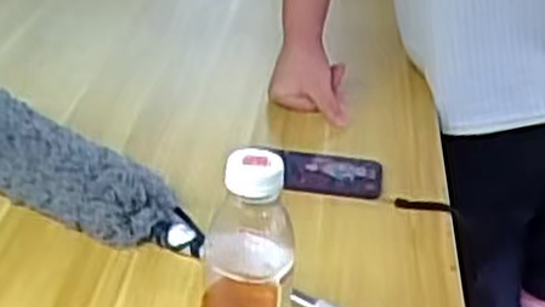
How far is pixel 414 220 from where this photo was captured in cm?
101.9

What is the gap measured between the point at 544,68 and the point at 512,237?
280 millimetres

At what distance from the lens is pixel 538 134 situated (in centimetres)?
126.9

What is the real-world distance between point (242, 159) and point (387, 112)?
591mm

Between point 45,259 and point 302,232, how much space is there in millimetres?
282

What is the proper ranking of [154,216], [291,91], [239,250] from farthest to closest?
[291,91] → [154,216] → [239,250]

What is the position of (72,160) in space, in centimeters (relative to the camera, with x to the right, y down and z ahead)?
(-19.5, 0.7, 92.8)

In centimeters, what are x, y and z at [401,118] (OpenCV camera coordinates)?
(16.9, -4.6, 123.9)

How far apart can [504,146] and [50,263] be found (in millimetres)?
654

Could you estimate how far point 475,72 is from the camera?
48.16 inches

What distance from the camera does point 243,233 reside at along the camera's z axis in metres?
0.73

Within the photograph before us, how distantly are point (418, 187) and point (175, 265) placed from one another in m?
0.47

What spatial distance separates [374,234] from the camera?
102.8 cm

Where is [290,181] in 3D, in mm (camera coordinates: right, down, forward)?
(20, 31, 1045)

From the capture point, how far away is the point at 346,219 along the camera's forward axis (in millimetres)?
1024

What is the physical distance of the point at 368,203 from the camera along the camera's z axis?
1.01 metres

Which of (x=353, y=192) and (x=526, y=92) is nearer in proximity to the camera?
(x=353, y=192)

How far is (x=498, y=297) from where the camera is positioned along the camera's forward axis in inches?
53.78

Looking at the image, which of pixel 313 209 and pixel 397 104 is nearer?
pixel 313 209

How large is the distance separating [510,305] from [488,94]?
1.100 feet

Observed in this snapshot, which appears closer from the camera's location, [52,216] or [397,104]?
[52,216]

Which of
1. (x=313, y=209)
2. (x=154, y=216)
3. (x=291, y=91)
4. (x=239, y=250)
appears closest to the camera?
(x=239, y=250)

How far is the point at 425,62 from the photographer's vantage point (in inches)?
49.13
